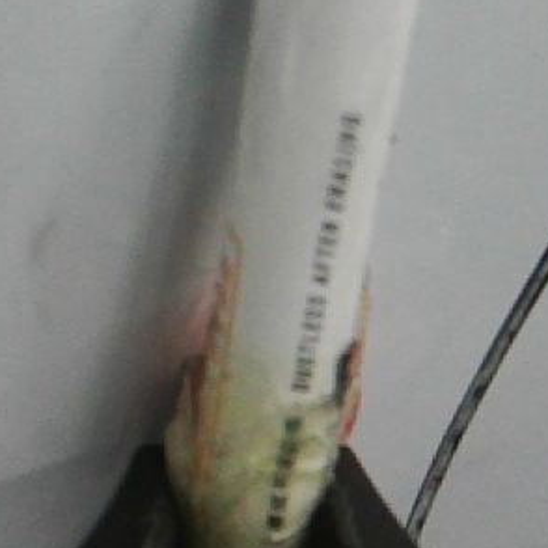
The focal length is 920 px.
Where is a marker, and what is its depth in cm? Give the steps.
Pixel: (269, 399)
Edge pixels: (222, 269), (365, 296)
Size in pixels = sqrt((365 - 222)^2 + (296 - 269)^2) = 146 px
Physical size: about 1.5 cm
Depth = focal length * physical size / size in pixels = 920 * 1.5 / 146 = 9.5 cm
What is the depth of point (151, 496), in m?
0.10
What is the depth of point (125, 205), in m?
0.09
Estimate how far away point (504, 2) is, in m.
0.10
